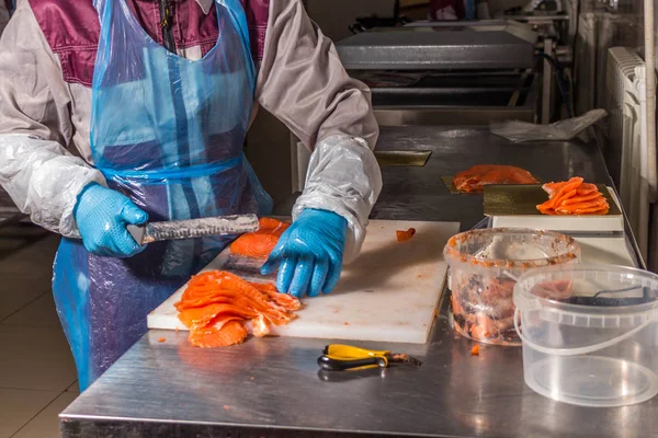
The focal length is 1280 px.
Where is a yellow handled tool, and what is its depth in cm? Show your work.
Position in the image: (359, 358)
Edges: (318, 358), (421, 362)
Span in the image = √((421 − 318)² + (362 − 358)²) = 103 px
Actual span ≈ 14.2 cm
Depth = focal length × actual span / span in the image = 1280 × 14.2 / 103 = 176.5 cm
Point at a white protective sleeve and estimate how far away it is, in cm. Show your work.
Position in the image: (343, 185)
Edges: (337, 135), (351, 261)
Span in the image = √((351 − 337)² + (261 − 135)²) = 127 px
Actual span ≈ 21.1 cm
Depth = focal length × actual span / span in the image = 1280 × 21.1 / 127 = 212.7 cm
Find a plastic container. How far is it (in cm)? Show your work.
Position in the image: (497, 276)
Edges: (454, 326), (539, 231)
Span in the image = √((539 − 454)² + (326 − 231)²) = 127 px
Actual span ≈ 18.4 cm
Depth = focal length × actual span / span in the image = 1280 × 18.4 / 127 = 185.4 cm
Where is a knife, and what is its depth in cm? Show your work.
Position in the image: (193, 228)
Edges: (131, 234), (258, 222)
Span in the image = √((258 − 131)² + (234 − 222)²) = 128 px
Actual span ≈ 20.5 cm
Depth = focal length × actual span / span in the image = 1280 × 20.5 / 128 = 205.0 cm
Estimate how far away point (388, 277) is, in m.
2.081
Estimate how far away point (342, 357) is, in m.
1.789
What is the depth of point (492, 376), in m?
1.741
